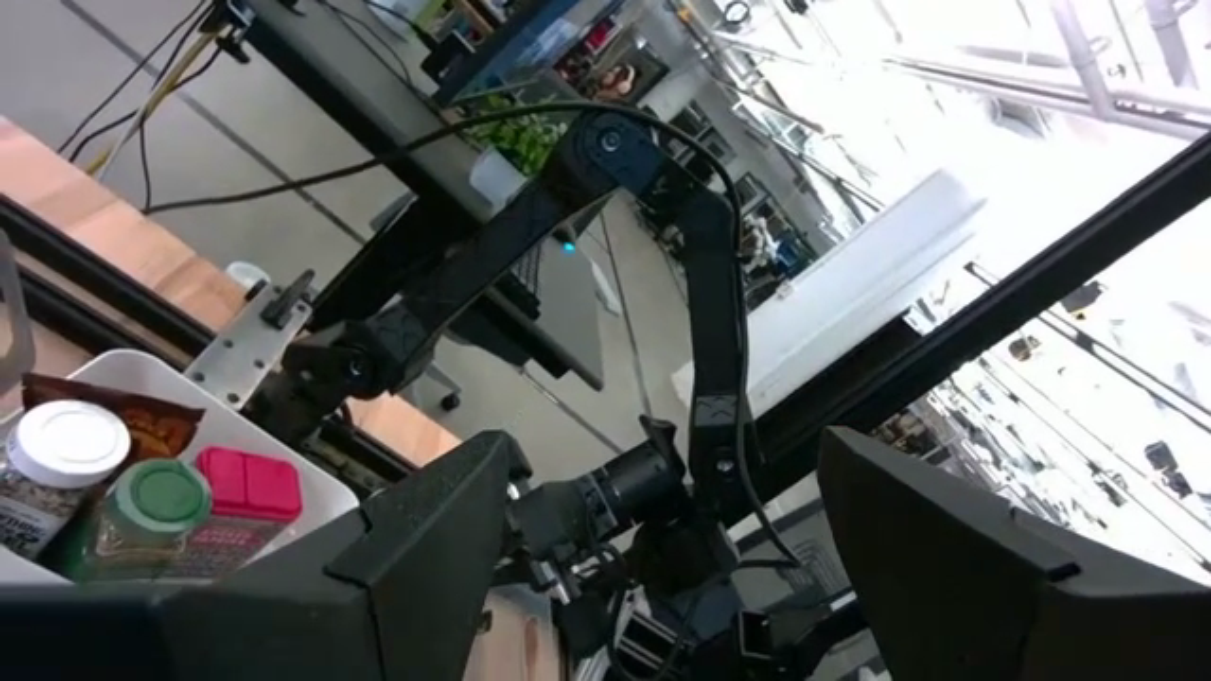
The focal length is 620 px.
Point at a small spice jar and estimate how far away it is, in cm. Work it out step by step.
Location: (69, 436)
Edges: (10, 434), (81, 499)
Size in the image = √((81 − 10)² + (499 − 434)²) = 96 px
Physical size ≈ 4.3 cm
Depth = focal length × physical size ÷ size in the image = 620 × 4.3 ÷ 96 = 27.8 cm
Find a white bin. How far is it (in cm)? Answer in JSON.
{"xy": [123, 369], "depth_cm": 39.4}
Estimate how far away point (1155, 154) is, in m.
3.082
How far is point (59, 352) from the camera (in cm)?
43.8
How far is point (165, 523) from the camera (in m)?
0.309
